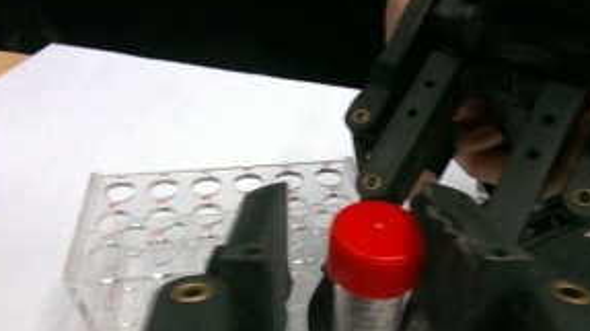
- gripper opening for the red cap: 1.9cm
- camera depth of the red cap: 9.3cm
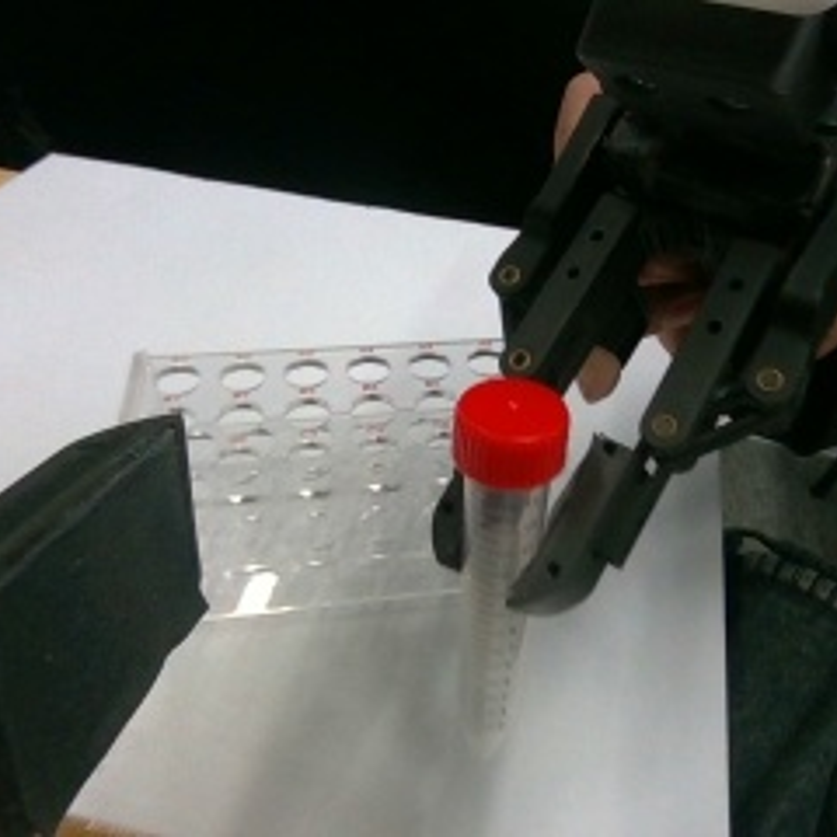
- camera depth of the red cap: 13.7cm
